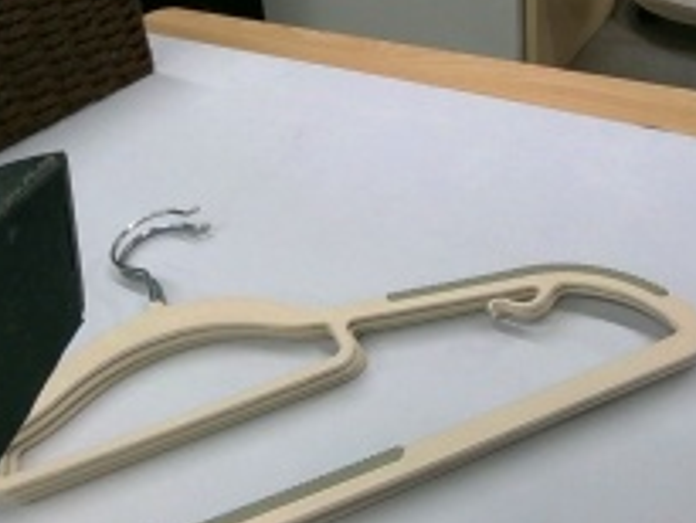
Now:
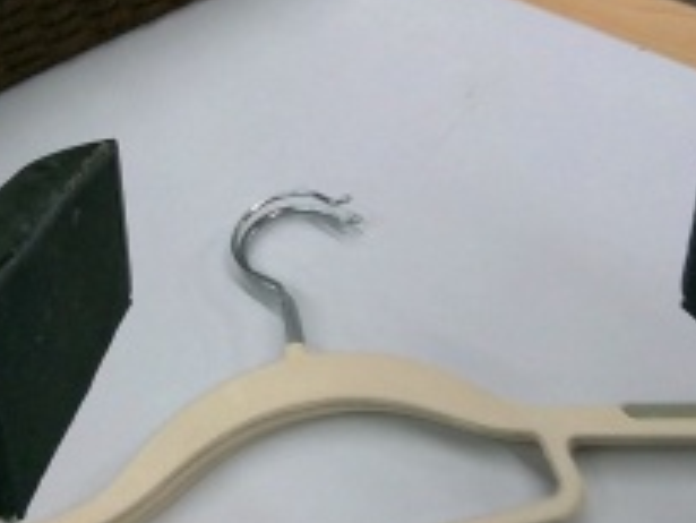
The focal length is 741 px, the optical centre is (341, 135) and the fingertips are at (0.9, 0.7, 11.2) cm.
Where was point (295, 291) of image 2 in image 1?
[160, 277]
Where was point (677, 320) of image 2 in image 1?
[448, 252]
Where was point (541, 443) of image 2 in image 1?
[329, 327]
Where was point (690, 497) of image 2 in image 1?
[436, 344]
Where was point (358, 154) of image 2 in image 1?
[211, 187]
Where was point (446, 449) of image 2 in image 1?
[268, 354]
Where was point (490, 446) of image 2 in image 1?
[300, 345]
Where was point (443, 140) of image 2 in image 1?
[276, 168]
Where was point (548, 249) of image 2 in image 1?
[351, 222]
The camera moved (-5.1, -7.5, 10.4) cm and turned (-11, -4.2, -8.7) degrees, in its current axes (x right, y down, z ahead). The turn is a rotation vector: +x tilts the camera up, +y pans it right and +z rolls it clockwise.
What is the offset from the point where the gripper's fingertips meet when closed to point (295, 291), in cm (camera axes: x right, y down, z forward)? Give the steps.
Same point in image 1: (160, 277)
Lens distortion: small
With the camera's turn undone = (160, 277) rotated by (11, 4.2, 8.7) degrees = (211, 109)
Parallax in y = 109 − 291 = -182 px
Pixels from centre = 109 − 135 = -26 px
Depth = (focal length × move down − pixels from centre × move ahead) ÷ parallax = (741 × (-7.5) − (-26) × 10.4) ÷ (-182) = (-5557.5 − (-270.4)) ÷ (-182) = -5287.1 ÷ (-182) = 29.1 cm
Right of the camera = (x − centre x) × depth ÷ focal length = (295 − 341) × 29.1 ÷ 741 = -1.8 cm
Down from the camera = (y − centre y) × depth ÷ focal length = (291 − 135) × 29.1 ÷ 741 = 6.1 cm
Offset = (right, down, depth) − fingertips = (-1.8, 6.1, 29.1) − (0.9, 0.7, 11.2) = (-2.7, 5.4, 17.9) cm
Between the fingers? no
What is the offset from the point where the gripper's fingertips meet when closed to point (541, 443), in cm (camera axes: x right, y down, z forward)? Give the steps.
Same point in image 1: (329, 327)
Lens distortion: small
With the camera's turn undone = (329, 327) rotated by (11, 4.2, 8.7) degrees = (365, 181)
Parallax in y = 181 − 443 = -262 px
Pixels from centre = 181 − 135 = 46 px
Depth = (focal length × move down − pixels from centre × move ahead) ÷ parallax = (741 × (-7.5) − 46 × 10.4) ÷ (-262) = (-5557.5 − 478.4) ÷ (-262) = -6035.9 ÷ (-262) = 23.0 cm
Right of the camera = (x − centre x) × depth ÷ focal length = (541 − 341) × 23.0 ÷ 741 = 6.2 cm
Down from the camera = (y − centre y) × depth ÷ focal length = (443 − 135) × 23.0 ÷ 741 = 9.6 cm
Offset = (right, down, depth) − fingertips = (6.2, 9.6, 23.0) − (0.9, 0.7, 11.2) = (5.3, 8.9, 11.8) cm
Between the fingers? no
